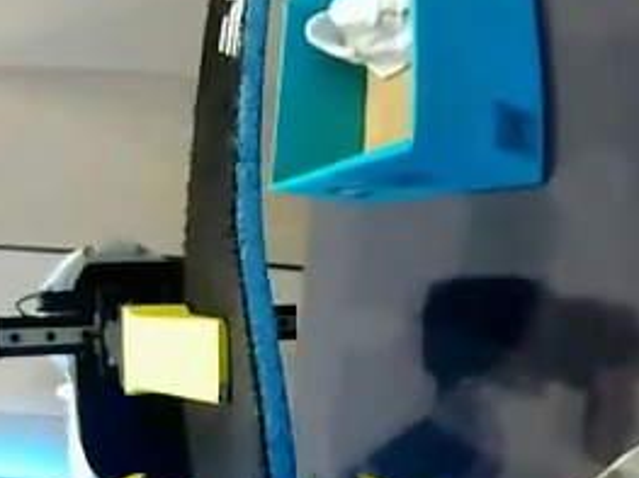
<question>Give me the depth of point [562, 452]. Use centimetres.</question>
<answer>around 35.5cm</answer>
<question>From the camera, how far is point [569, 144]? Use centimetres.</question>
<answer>around 39.0cm</answer>
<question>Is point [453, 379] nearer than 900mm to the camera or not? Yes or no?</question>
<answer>yes</answer>
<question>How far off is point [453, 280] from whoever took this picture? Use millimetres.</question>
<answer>around 532mm</answer>
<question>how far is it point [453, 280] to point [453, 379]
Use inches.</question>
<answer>around 4.1in</answer>
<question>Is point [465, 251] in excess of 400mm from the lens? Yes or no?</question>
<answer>yes</answer>
